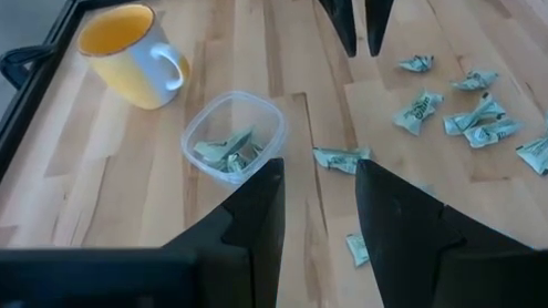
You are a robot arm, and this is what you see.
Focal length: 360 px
To avoid crossing, the arm entering from the image's right edge should take which object, the green-and-white packet @ x=458, y=121 or the cup? Format: JSON
Answer: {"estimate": "the green-and-white packet"}
Were the green-and-white packet @ x=458, y=121 moved across to the gripper's other side, would it appear right of the gripper in the image? Format: JSON
Answer: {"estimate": "no"}
If the cup slid sideways at a constant speed, which way, right or left, would get it out of the photo later? Format: JSON
Answer: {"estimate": "right"}
